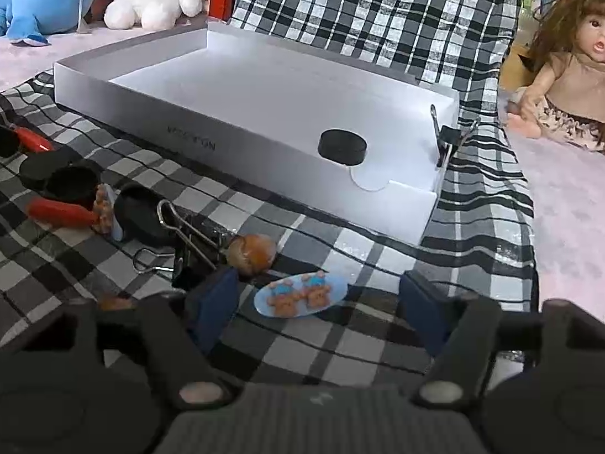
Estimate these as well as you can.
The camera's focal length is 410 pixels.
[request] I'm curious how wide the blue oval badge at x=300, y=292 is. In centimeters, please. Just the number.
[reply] 1.7
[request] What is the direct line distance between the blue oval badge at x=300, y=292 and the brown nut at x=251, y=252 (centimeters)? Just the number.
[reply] 3.0
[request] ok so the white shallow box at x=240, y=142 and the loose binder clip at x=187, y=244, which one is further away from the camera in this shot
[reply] white shallow box
